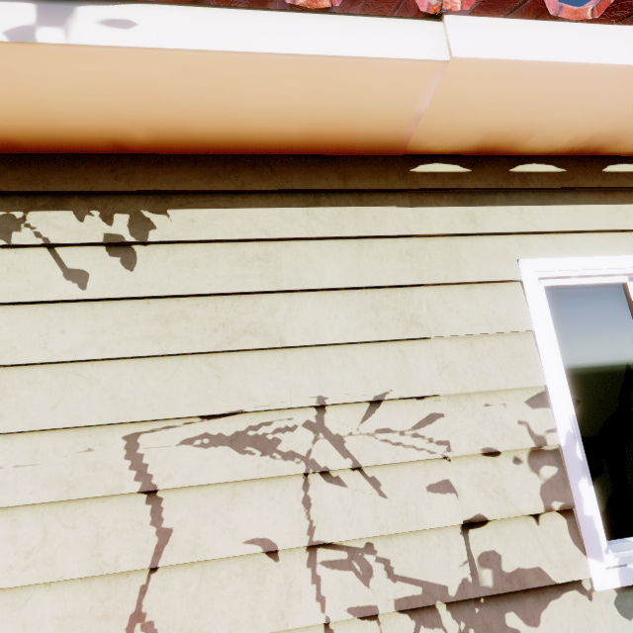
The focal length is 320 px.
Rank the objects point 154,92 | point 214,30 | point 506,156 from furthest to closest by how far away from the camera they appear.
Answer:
point 506,156, point 154,92, point 214,30

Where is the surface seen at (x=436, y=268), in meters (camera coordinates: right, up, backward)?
(0.57, 0.23, -1.50)

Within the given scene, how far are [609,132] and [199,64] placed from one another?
1947 mm

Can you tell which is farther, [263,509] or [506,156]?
[506,156]

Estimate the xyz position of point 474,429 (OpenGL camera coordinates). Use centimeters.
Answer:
(67, -48, -135)

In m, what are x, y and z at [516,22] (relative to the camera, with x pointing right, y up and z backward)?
(0.78, 1.14, -1.23)

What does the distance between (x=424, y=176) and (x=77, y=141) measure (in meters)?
1.62

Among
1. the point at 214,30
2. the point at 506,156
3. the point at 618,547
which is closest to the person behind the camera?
the point at 214,30

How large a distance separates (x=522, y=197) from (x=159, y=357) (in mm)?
1926

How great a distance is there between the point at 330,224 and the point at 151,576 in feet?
5.09

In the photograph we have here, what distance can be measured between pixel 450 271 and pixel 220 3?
1512 mm

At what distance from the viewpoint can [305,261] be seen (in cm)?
144

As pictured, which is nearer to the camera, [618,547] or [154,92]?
[154,92]

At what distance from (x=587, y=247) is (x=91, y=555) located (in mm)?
2529

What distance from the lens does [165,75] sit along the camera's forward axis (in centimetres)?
114

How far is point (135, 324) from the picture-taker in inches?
51.3

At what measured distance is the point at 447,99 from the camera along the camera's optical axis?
52.3 inches

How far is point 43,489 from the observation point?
1.14m

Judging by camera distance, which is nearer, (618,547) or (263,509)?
(263,509)

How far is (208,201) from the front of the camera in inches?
57.7

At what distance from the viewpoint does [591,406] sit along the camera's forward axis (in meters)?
1.48

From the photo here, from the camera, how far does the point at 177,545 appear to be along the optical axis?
1.14m

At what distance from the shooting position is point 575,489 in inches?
52.3
